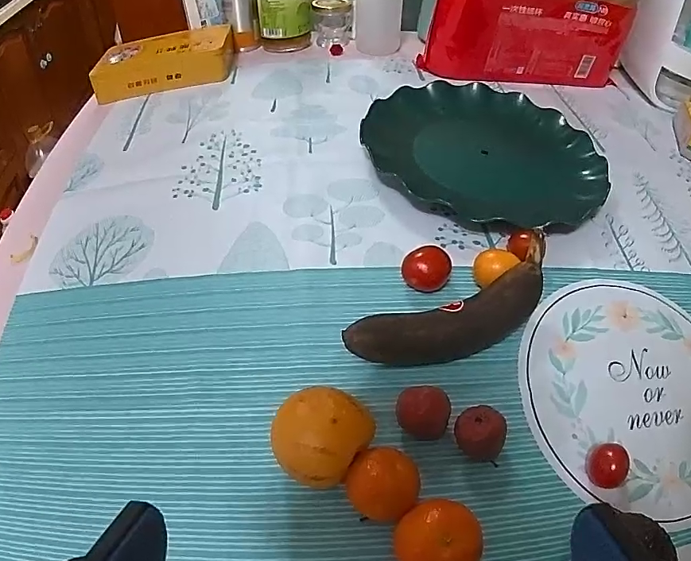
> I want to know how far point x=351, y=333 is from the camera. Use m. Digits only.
0.283
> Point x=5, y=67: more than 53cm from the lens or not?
Yes.
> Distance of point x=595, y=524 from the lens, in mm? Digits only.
86
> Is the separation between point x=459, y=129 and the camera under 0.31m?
No.
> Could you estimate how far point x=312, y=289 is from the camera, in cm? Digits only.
34.9
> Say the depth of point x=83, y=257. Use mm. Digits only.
378
